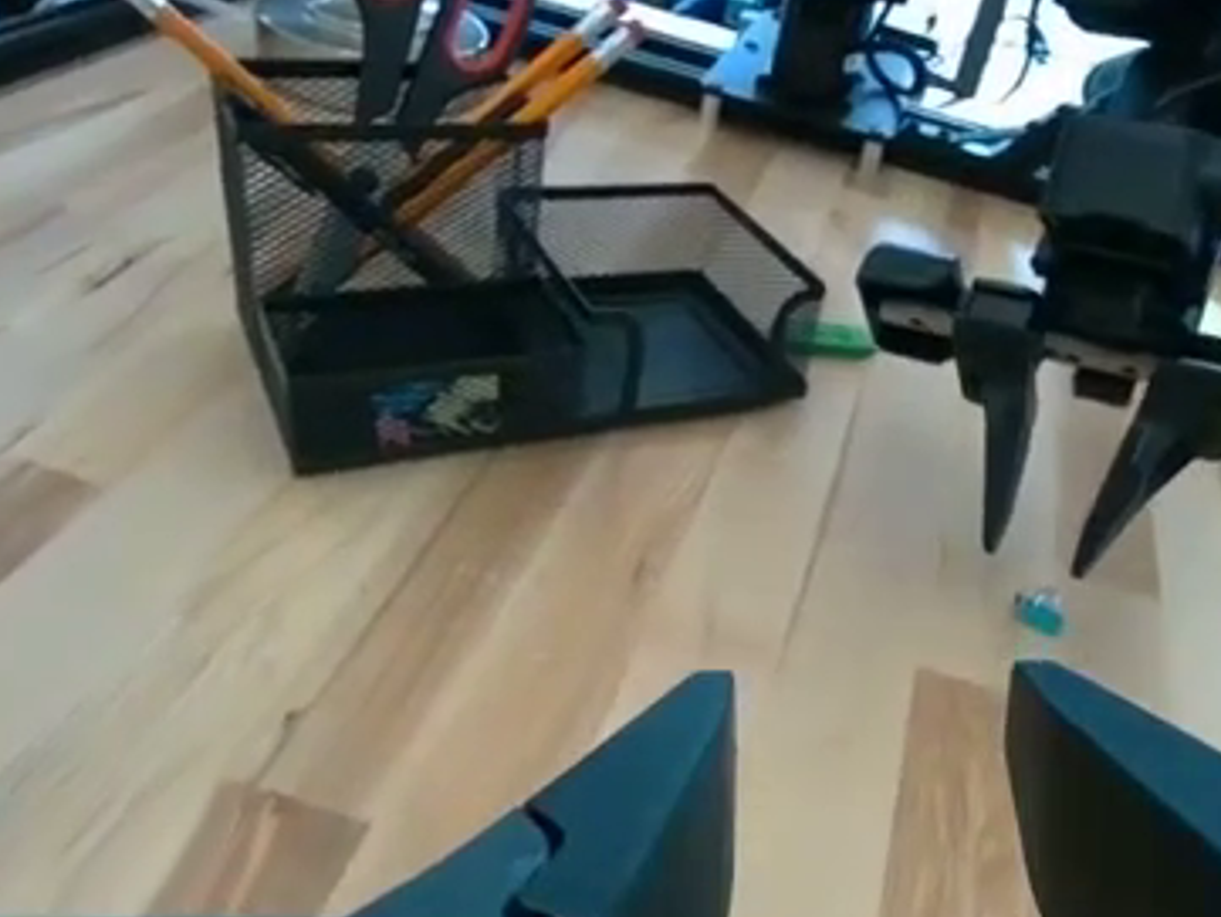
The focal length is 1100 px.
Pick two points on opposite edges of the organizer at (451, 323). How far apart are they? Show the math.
True span ~ 21.3 cm
Edges: (233, 275), (728, 201)
Apparent span = sqrt((728 - 233)**2 + (275 - 201)**2) = 501 px
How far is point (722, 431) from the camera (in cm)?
44.3
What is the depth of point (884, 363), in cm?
51.3
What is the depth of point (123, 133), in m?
0.52
